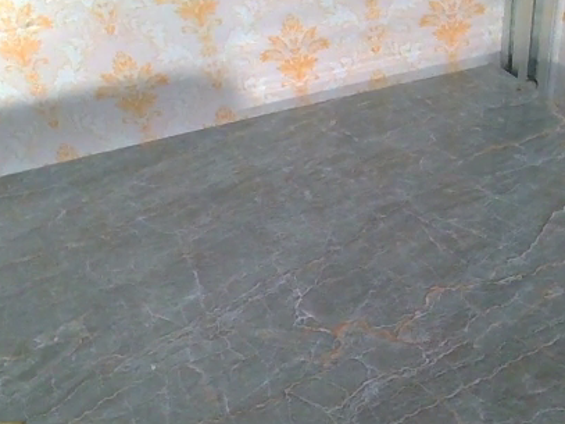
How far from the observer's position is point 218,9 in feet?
1.482

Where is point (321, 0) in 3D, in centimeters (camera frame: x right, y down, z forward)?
(3.3, -17.5, 46.2)

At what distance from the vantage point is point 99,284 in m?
0.308

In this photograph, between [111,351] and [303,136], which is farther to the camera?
[303,136]

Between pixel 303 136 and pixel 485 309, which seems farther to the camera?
pixel 303 136

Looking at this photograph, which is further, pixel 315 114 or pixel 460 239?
pixel 315 114

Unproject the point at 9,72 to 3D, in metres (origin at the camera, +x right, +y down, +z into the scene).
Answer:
(-0.217, -0.110, 0.448)

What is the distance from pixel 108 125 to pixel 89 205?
0.118 m

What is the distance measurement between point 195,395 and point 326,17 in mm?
349

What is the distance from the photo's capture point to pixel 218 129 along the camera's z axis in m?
0.457

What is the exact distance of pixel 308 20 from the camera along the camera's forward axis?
46.7cm

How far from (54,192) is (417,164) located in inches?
10.40

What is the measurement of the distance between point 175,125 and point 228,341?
0.922 feet

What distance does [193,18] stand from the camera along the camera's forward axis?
452 millimetres

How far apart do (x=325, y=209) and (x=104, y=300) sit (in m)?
0.137

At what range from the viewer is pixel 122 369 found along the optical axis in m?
0.249

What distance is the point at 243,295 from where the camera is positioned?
0.278 meters

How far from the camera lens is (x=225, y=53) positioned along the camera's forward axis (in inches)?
18.48

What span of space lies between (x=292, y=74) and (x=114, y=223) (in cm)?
21.6

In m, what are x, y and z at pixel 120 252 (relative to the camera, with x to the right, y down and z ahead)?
(-0.097, 0.025, 0.330)

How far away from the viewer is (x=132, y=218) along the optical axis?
1.184 feet

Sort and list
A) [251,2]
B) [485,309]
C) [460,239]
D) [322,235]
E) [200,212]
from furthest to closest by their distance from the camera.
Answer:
1. [251,2]
2. [200,212]
3. [322,235]
4. [460,239]
5. [485,309]

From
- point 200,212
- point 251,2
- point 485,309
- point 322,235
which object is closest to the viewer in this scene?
point 485,309
